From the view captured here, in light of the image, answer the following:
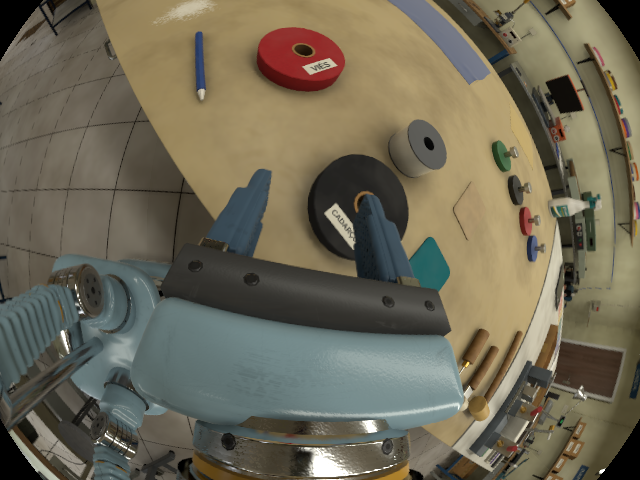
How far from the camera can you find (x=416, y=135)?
237 millimetres

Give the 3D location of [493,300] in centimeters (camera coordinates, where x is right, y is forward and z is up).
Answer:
(37.2, 35.9, -13.0)

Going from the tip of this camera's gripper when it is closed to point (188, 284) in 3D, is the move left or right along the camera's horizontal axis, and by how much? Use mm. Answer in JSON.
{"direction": "left", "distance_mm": 33}

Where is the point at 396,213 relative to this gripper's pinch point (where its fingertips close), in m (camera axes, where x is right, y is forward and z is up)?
(0.092, 0.093, 0.002)

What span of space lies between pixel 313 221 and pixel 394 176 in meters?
0.113

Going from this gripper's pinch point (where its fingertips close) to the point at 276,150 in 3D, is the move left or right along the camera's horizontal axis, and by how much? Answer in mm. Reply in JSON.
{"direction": "left", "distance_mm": 45}

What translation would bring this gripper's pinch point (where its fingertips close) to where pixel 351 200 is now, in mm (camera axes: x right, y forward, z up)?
(36, 75, 12)

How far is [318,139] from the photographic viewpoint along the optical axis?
0.243m

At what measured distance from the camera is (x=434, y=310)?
6.9cm

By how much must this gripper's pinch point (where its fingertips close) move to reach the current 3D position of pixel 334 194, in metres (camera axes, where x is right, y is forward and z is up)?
(0.018, 0.069, 0.017)

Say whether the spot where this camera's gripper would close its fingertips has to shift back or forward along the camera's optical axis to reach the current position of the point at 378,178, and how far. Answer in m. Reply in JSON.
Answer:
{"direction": "forward", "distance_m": 0.087}

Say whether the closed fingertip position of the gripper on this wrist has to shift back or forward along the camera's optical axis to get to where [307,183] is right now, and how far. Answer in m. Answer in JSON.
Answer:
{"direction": "forward", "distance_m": 0.086}

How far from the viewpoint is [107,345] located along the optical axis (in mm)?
375

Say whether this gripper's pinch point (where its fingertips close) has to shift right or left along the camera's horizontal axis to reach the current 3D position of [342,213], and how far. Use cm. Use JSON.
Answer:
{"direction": "right", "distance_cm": 2.6}

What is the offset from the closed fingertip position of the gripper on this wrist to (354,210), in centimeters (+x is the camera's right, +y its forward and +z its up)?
(3.9, 7.6, 0.2)

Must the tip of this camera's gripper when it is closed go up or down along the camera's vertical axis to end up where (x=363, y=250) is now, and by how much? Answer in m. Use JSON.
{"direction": "down", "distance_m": 0.035}

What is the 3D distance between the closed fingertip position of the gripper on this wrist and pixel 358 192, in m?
0.092

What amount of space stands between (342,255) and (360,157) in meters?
0.110

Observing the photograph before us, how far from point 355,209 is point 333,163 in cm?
5.4

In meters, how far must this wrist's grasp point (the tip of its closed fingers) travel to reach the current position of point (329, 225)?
0.069
